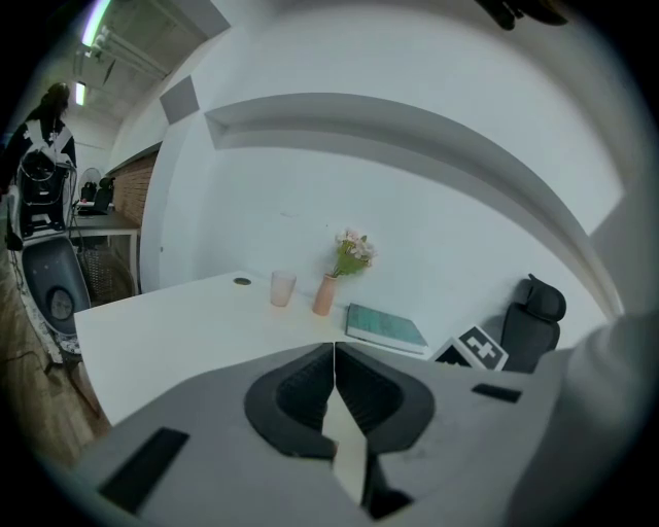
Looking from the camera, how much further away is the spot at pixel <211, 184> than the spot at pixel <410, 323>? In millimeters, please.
179 mm

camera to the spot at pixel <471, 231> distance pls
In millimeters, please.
464 mm

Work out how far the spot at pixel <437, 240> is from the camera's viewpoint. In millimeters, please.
497 mm

